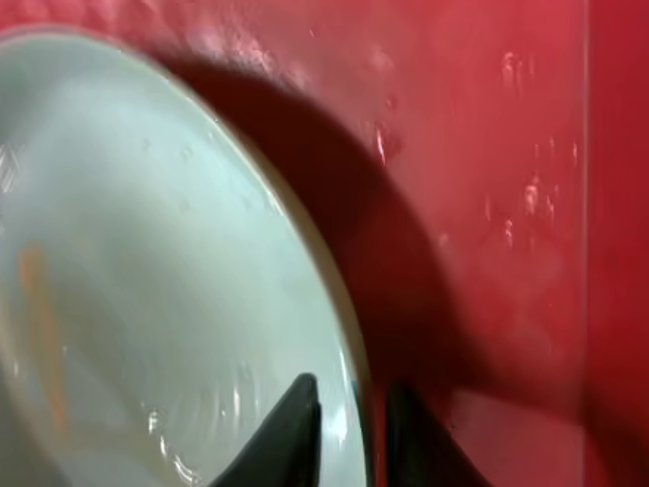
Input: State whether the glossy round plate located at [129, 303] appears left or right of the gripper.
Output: That's left.
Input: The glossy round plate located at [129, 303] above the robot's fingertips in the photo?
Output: Yes.
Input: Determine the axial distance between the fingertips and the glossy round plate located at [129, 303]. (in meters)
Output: About 0.043 m along the axis.
